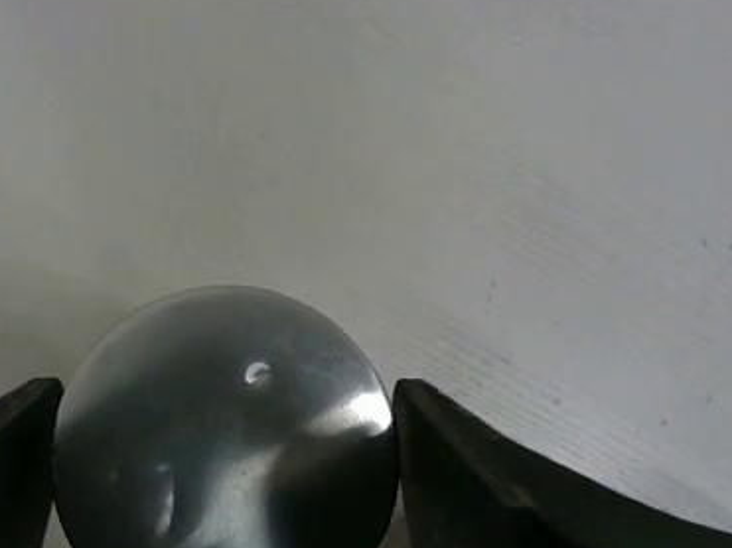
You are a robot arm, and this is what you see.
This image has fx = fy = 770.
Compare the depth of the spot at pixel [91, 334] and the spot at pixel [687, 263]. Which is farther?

The spot at pixel [687, 263] is deeper.

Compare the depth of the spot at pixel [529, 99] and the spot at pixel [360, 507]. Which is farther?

The spot at pixel [529, 99] is deeper.

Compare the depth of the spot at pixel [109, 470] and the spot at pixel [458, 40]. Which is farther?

The spot at pixel [458, 40] is deeper.

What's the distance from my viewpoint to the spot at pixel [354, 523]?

It's about 12.4 cm away.

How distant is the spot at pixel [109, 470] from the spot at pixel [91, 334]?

15.8 cm

